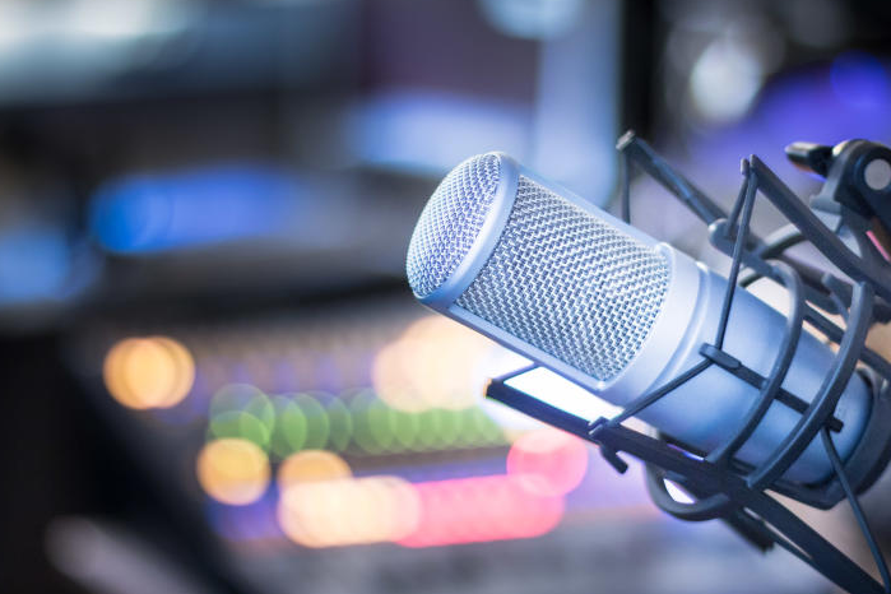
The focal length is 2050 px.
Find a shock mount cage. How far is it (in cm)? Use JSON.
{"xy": [815, 420], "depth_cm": 62.7}
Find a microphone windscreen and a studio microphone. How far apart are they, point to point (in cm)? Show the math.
Microphone windscreen: at (538, 265), depth ≈ 64.2 cm
Studio microphone: at (617, 314), depth ≈ 64.6 cm
Offset across the image ≈ 2.9 cm
Depth offset = 64.6 - 64.2 = 0.4 cm
Straight-line distance = √(offset across the image² + depth offset²) = √(2.9² + 0.4²) = 2.9 cm
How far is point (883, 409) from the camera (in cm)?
65.7
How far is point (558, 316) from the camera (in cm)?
64.6
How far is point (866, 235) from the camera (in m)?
0.652
